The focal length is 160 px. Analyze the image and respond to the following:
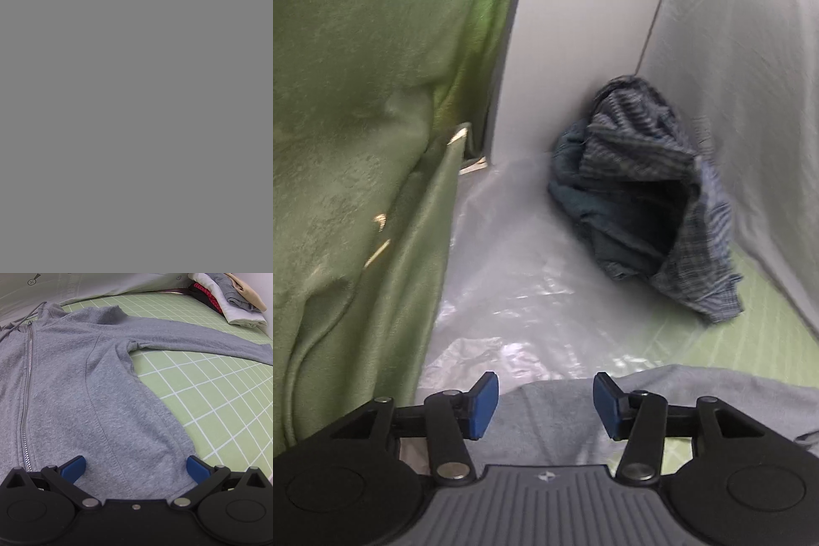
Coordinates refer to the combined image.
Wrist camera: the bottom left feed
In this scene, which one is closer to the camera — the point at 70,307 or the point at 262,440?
the point at 262,440

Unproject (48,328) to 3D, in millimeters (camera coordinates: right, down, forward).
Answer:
(-177, -167, 251)

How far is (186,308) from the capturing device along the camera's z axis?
435mm

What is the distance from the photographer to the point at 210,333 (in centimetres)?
33.3

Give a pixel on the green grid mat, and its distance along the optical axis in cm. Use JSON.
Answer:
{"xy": [228, 403], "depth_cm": 21.2}

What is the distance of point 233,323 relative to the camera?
0.424m

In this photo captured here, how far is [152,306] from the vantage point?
405mm

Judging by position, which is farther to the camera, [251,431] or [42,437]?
[251,431]

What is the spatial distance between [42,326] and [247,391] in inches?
16.56

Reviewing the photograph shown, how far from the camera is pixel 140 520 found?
0.148 ft

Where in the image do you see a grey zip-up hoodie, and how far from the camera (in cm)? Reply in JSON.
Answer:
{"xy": [67, 391], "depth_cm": 18.7}

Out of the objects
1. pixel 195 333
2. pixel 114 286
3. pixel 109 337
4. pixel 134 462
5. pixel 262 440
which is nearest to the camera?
pixel 134 462

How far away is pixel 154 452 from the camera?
14.7cm

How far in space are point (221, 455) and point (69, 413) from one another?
188 mm

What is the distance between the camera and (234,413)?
0.665 ft

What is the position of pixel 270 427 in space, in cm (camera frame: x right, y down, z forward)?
(23.0, 2.7, 19.5)

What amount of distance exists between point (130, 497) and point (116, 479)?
22 millimetres

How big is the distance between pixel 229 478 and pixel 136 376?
174 millimetres

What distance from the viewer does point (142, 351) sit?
260 mm
